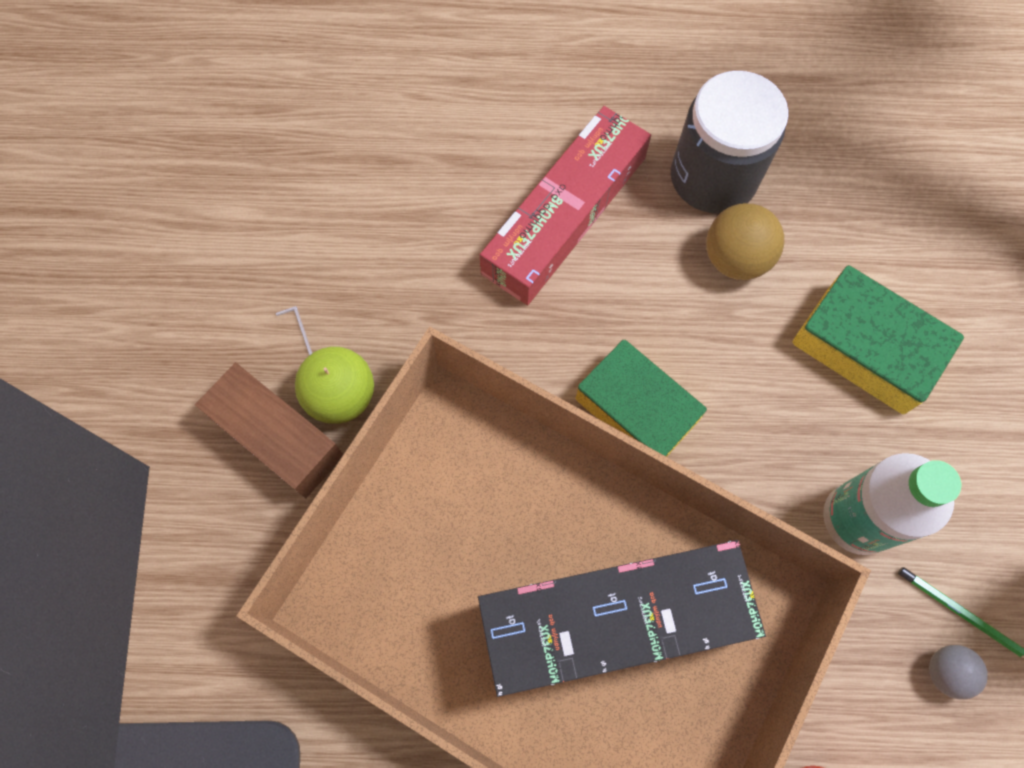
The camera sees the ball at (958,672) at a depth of 0.645 metres.
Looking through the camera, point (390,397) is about 0.675 metres away.
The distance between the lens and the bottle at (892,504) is 0.614 metres.
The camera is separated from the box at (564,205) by 0.768 metres.
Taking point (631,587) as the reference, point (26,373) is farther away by 0.134 metres.
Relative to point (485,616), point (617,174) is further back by 0.161 metres.
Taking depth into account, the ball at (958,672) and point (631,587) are 0.256 metres apart.
